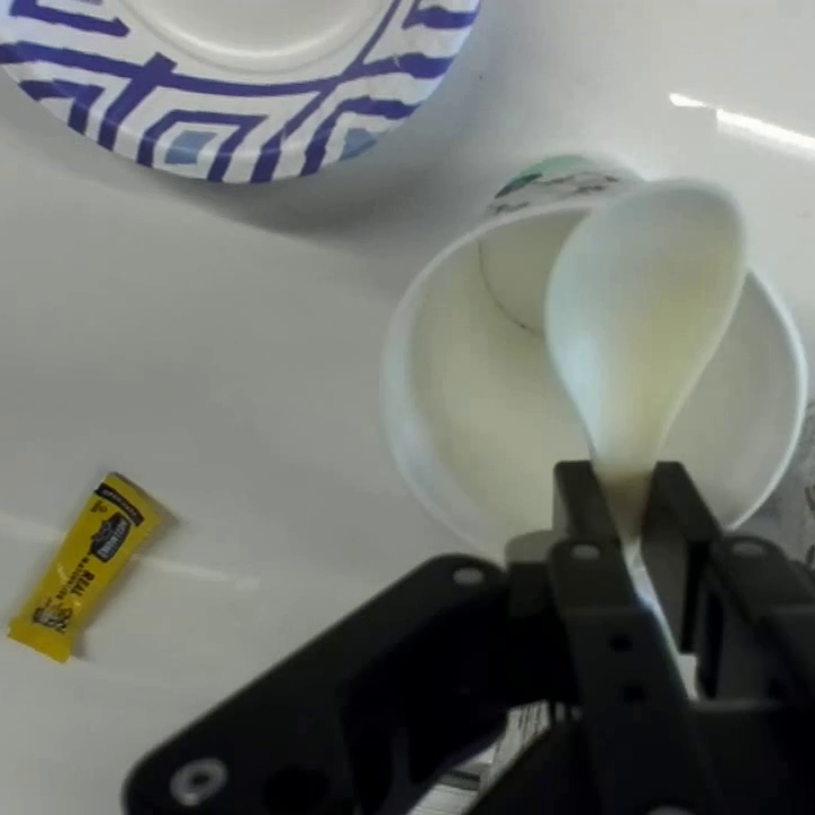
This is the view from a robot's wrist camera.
[request] Before the grasp: does the yellow packet fit within a 2.3 inches grip aperture?
A. Yes
B. No
[reply] A
[request] How distant is the pale plastic spoon seen at column 646, row 296 from the white-and-purple patterned dish seen at column 260, row 118?
A. 10.4 inches
B. 5.4 inches
C. 19.8 inches
[reply] B
[request] Of the pale plastic spoon and the yellow packet, which lies nearer to the camera?
A. the yellow packet
B. the pale plastic spoon
[reply] B
[request] the depth at the white-and-purple patterned dish?
A. 2.3 inches
B. 9.2 inches
C. 4.6 inches
[reply] B
